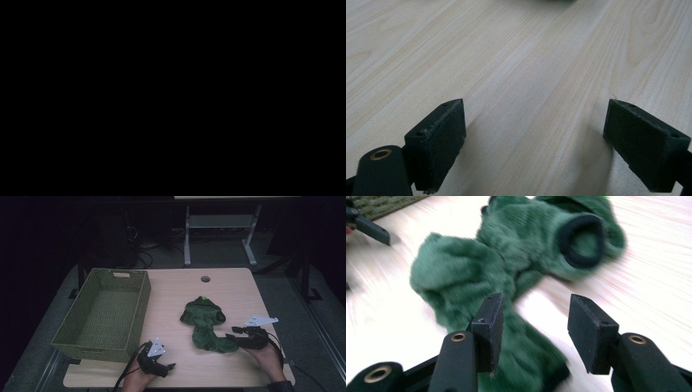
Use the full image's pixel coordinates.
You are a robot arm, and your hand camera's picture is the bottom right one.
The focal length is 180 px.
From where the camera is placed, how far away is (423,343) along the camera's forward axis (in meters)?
0.167

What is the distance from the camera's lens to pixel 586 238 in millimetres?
153

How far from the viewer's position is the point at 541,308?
0.175m

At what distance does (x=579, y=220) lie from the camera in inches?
5.75

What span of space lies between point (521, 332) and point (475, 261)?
0.241 ft

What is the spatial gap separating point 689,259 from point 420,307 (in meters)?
0.294

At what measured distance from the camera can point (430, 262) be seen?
0.473 ft

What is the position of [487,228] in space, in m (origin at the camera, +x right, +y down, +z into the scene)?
(-0.032, -0.067, 0.182)

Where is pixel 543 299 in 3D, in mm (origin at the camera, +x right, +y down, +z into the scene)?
(26, 6, 181)

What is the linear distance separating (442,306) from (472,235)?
13.4 cm

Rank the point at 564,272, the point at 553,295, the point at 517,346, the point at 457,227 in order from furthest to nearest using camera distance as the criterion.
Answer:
the point at 457,227 > the point at 553,295 > the point at 564,272 > the point at 517,346

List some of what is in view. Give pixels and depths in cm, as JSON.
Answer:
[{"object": "green garment", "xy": [517, 269], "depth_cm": 17.0}]

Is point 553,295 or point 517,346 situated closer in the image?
point 517,346

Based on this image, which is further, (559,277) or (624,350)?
(559,277)

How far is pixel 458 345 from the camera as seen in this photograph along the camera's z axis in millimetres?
63

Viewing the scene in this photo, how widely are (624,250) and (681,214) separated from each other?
108mm

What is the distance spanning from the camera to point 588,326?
0.078m

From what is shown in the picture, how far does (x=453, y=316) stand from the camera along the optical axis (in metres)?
0.155
